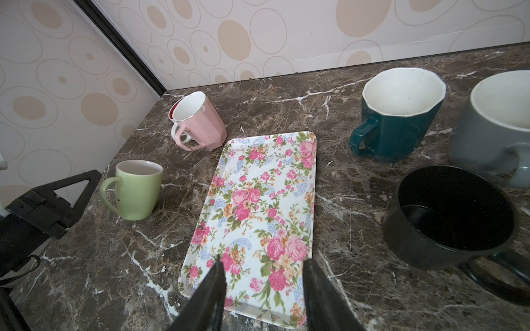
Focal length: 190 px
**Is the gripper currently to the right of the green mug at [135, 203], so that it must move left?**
Yes.

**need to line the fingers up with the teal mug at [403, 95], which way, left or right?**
right

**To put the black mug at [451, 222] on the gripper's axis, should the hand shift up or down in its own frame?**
down

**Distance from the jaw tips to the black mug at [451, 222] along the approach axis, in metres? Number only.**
0.11

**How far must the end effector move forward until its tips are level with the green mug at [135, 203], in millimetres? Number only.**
236

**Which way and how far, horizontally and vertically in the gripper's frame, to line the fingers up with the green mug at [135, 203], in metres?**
left by 0.26, then down by 0.15

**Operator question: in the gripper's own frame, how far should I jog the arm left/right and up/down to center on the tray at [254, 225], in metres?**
left by 0.02, then down by 0.14

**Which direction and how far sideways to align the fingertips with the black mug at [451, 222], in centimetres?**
right by 22

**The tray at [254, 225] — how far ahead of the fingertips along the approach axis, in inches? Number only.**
7

